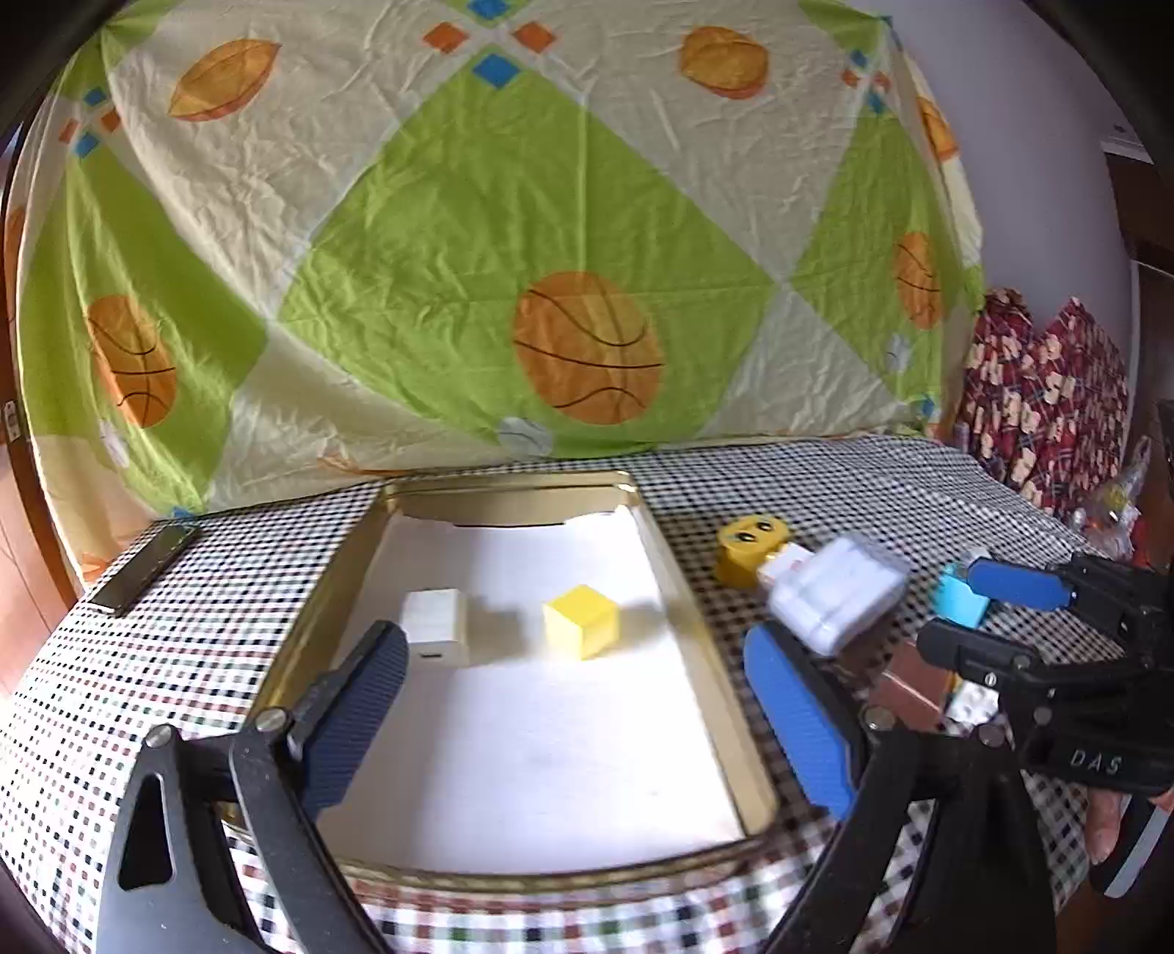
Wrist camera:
The yellow cube at pixel x=582, y=617 has a width of 4.2 cm.
The Euclidean distance from the yellow cube at pixel x=582, y=617 to the shallow gold metal tray at pixel x=671, y=588 measures 5.1 cm.
In this image, the depth of the small white rectangular block at pixel x=437, y=624 is roughly 22.5 cm.
From the look of it, the yellow cube at pixel x=582, y=617 is 22.8 cm from the camera.
